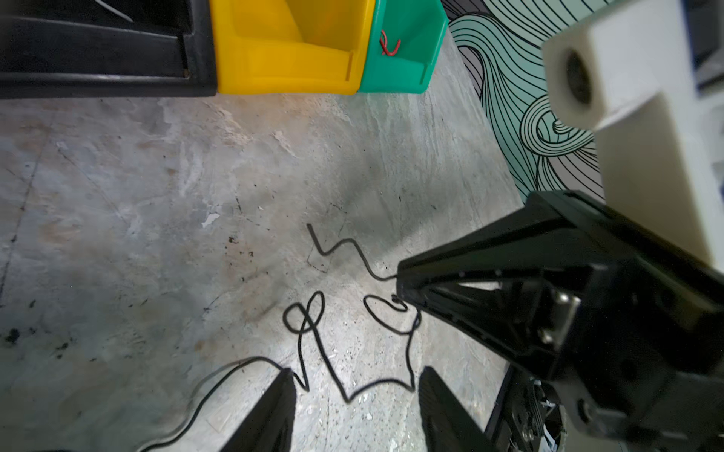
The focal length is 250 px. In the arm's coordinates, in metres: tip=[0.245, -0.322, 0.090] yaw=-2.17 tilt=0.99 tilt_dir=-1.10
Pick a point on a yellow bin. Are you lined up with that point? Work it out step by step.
Yellow bin: pixel (290, 46)
Spot straight below the gripper: (273, 361)
Gap right in the image ≈ -0.027 m, after correcting for the viewing angle (in raw pixels, the point is right of the landing spot)
Gap up in the image ≈ 0.180 m
Image right, in the arm's axes = (cos(yaw), sin(yaw)) = (cos(-2.17), sin(-2.17)) = (-0.564, -0.826)
Image up, in the arm's axes = (-sin(yaw), cos(yaw)) = (0.826, -0.564)
Move = gap right * image right + gap up * image up = -0.027 * (-0.564, -0.826) + 0.180 * (0.826, -0.564) = (0.164, -0.079) m
Goal = tip + move = (0.245, -0.322) + (0.164, -0.079) = (0.409, -0.401) m
Distance to move = sqrt(0.164^2 + (-0.079)^2) = 0.182 m
Lined up (within 0.02 m)? 0.182 >= 0.02, so no
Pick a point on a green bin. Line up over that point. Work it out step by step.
Green bin: pixel (413, 21)
Spot straight below the gripper: (273, 361)
Gap right in the image ≈ 0.099 m
Gap up in the image ≈ 0.313 m
Image right, in the arm's axes = (cos(yaw), sin(yaw)) = (cos(-2.17), sin(-2.17)) = (-0.564, -0.826)
Image up, in the arm's axes = (-sin(yaw), cos(yaw)) = (0.826, -0.564)
Move = gap right * image right + gap up * image up = 0.099 * (-0.564, -0.826) + 0.313 * (0.826, -0.564) = (0.203, -0.258) m
Goal = tip + move = (0.245, -0.322) + (0.203, -0.258) = (0.448, -0.580) m
Distance to move = sqrt(0.203^2 + (-0.258)^2) = 0.328 m
Lined up before the move (within 0.02 m)? 0.328 >= 0.02, so no
